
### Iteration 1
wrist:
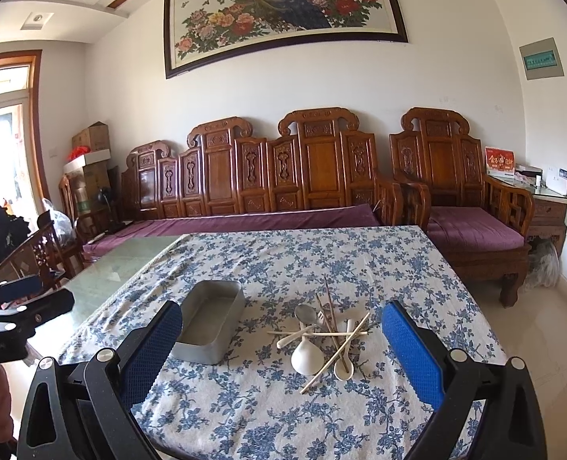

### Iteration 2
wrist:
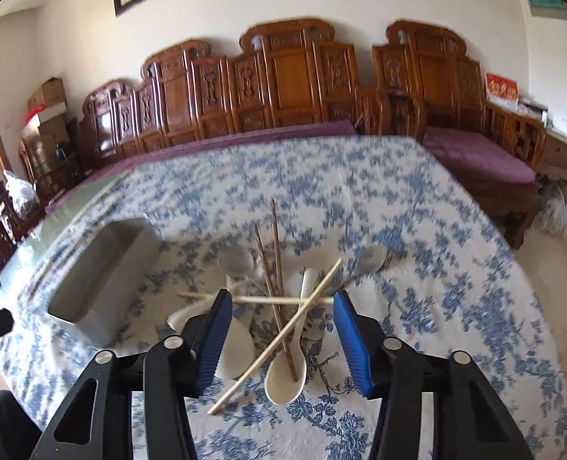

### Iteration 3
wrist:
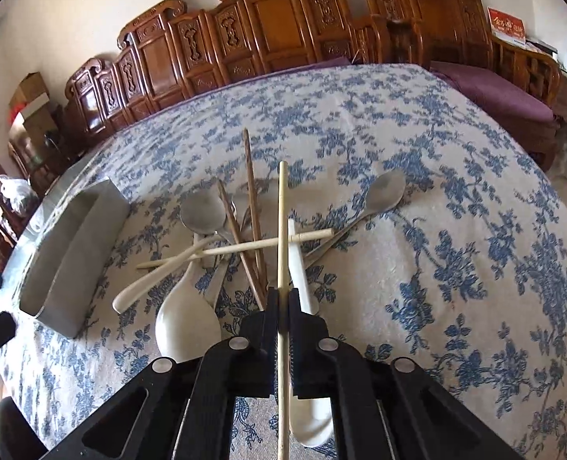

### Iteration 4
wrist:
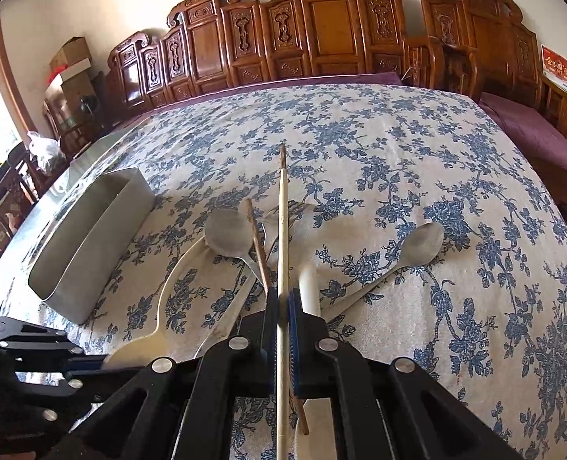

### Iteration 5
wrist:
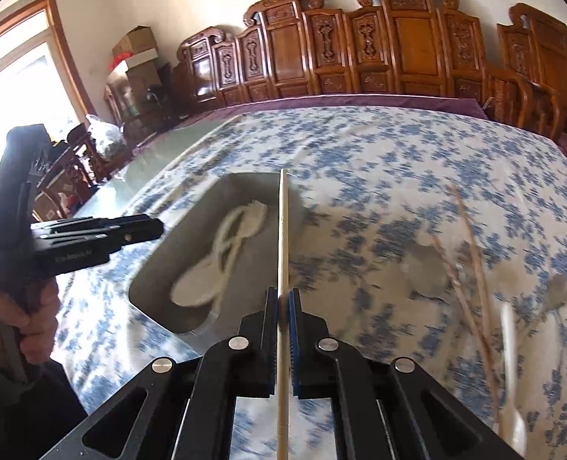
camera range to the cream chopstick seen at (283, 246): 15.1 cm
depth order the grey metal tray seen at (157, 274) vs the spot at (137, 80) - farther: the spot at (137, 80)
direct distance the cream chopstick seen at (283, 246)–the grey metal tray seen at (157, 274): 17.4 cm
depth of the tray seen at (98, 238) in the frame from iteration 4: 20.8 cm
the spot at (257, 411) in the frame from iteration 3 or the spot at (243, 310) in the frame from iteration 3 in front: the spot at (257, 411) in the frame from iteration 3
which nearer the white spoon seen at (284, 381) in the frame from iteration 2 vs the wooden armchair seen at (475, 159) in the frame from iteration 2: the white spoon
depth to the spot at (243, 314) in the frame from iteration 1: 51.7 cm
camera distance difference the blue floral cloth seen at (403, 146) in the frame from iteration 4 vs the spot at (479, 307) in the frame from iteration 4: 14.8 cm
